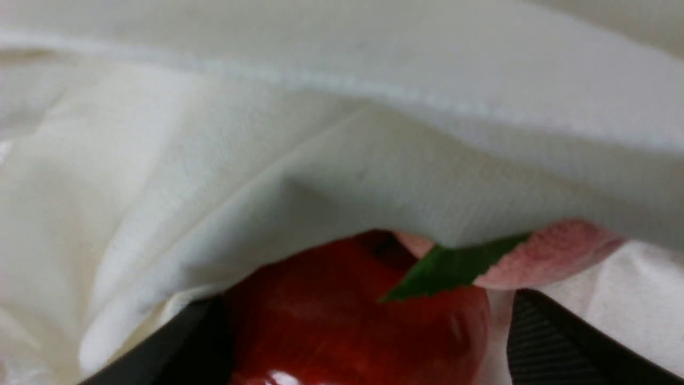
is the spot at pixel [553, 326] closer than 8 inches to the camera
Return a boolean.
true
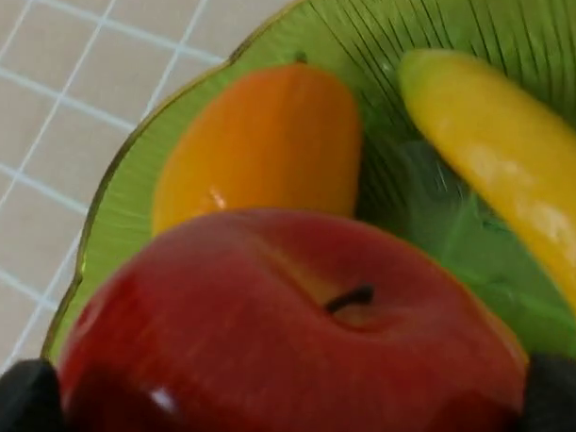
is the spot at pixel [496, 193] closer than 15 inches to the camera
Return a boolean.
true
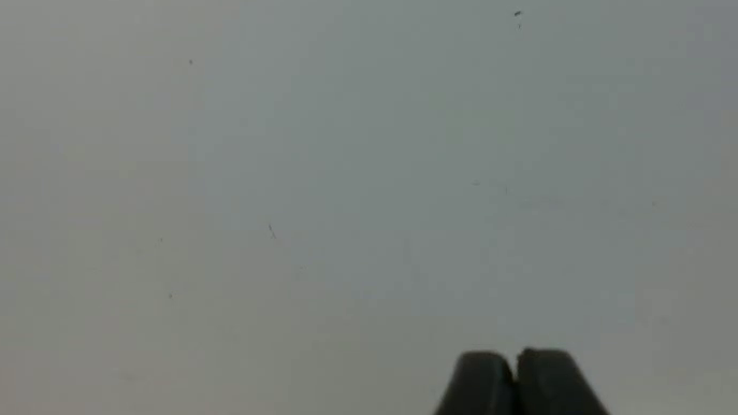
is the spot at pixel [733, 330] closer than 10 inches to the camera
Return a boolean.
false
